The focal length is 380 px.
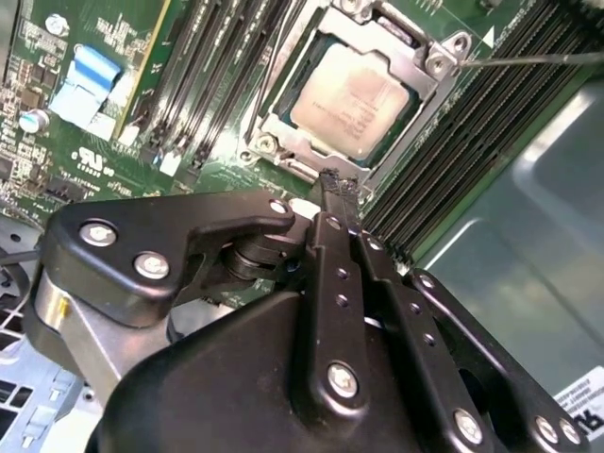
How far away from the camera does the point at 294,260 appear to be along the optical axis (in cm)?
11.7

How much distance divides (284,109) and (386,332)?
4.54 inches

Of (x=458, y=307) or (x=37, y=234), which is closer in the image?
(x=458, y=307)

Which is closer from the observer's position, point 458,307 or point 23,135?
point 458,307

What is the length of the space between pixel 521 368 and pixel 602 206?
0.09 metres

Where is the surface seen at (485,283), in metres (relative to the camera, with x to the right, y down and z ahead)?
(0.088, 0.028, 0.177)

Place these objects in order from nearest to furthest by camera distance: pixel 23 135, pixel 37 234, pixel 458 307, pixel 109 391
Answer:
1. pixel 109 391
2. pixel 458 307
3. pixel 23 135
4. pixel 37 234

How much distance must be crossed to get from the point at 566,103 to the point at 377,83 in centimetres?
9.6

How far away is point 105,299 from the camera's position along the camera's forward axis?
6.6 centimetres

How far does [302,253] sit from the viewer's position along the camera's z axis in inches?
4.55

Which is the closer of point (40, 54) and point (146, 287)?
point (146, 287)

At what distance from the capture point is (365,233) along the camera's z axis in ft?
0.43

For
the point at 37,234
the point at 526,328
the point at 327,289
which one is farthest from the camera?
the point at 37,234

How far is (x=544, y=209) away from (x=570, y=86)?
6.1 cm

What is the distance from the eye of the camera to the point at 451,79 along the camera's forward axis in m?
0.17

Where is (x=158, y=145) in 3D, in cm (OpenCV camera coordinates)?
(-6.4, -3.5, 16.7)

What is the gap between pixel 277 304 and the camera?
8.3 centimetres

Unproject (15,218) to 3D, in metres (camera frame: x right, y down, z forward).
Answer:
(-0.153, -0.003, 0.199)

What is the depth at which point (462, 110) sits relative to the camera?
0.578 ft

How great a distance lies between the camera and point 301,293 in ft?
0.30

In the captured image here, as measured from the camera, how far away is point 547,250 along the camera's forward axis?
0.512ft

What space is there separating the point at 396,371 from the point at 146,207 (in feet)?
0.22

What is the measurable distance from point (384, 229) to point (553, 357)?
0.10 meters
